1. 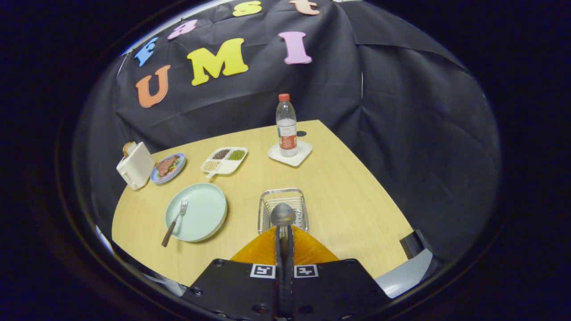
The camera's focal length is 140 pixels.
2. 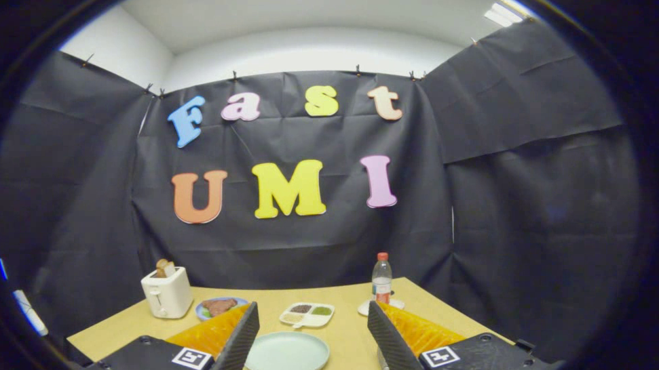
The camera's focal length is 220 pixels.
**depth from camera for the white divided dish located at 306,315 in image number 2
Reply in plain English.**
The depth is 567 mm.

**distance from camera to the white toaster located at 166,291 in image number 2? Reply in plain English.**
Estimated at 432 mm.

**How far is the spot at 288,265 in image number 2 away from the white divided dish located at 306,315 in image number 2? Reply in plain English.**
Roughly 436 mm.

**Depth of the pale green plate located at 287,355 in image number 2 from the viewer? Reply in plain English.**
That's 346 mm.

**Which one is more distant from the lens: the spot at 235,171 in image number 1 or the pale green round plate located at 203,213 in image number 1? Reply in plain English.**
The spot at 235,171 in image number 1.

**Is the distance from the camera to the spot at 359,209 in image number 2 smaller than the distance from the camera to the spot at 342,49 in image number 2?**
yes

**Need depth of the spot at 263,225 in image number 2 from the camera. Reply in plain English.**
1012 mm.

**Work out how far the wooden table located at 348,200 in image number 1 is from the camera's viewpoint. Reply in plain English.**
That's 314 mm.

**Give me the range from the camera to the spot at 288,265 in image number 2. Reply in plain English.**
It's roughly 983 mm from the lens.

